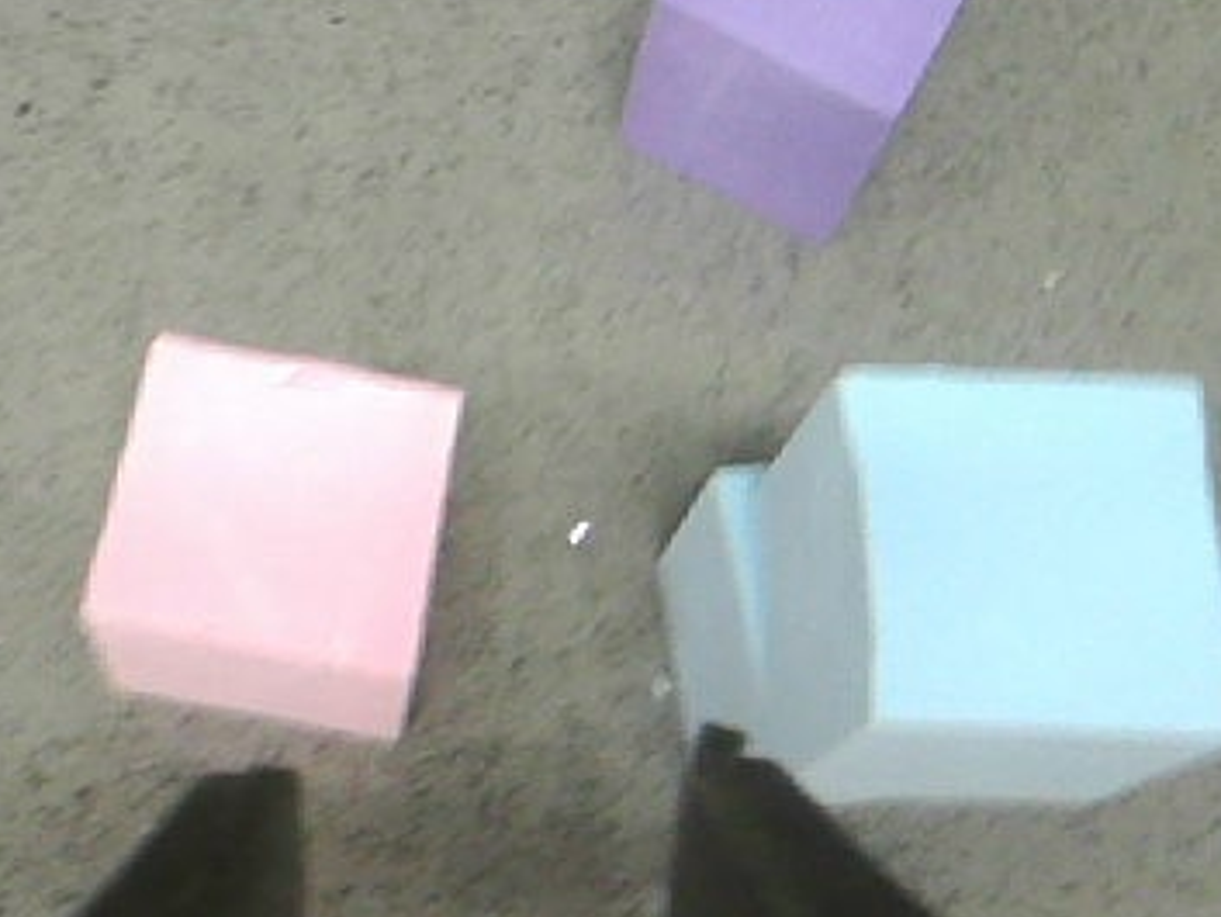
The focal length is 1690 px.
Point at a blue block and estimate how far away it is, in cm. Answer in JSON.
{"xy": [980, 572], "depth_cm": 26.0}
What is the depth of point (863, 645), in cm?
25.9
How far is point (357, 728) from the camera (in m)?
0.356
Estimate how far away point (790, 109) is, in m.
0.379
